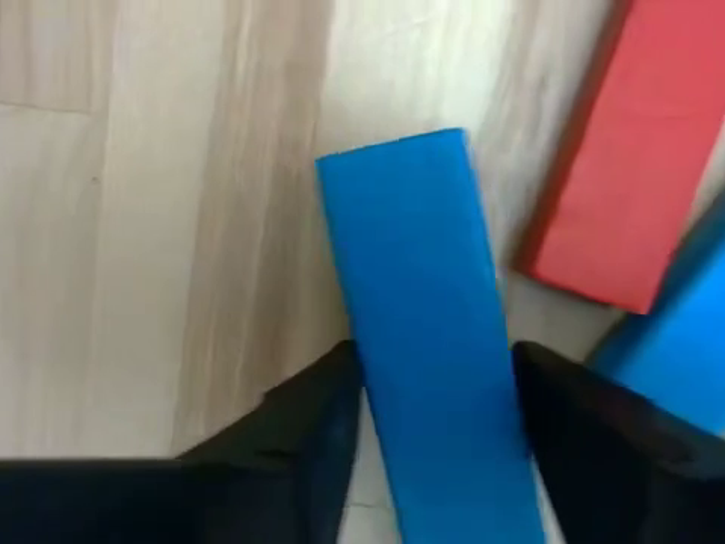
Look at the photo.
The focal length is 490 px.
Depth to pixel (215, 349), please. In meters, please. Estimated at 0.11 m.
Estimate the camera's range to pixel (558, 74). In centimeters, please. Depth: 9 cm.
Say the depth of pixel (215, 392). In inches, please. It's roughly 4 in from the lens.
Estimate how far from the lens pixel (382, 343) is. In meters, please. Approximately 0.09 m.
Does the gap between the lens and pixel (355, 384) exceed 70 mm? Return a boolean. true
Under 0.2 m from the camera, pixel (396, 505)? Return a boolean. true
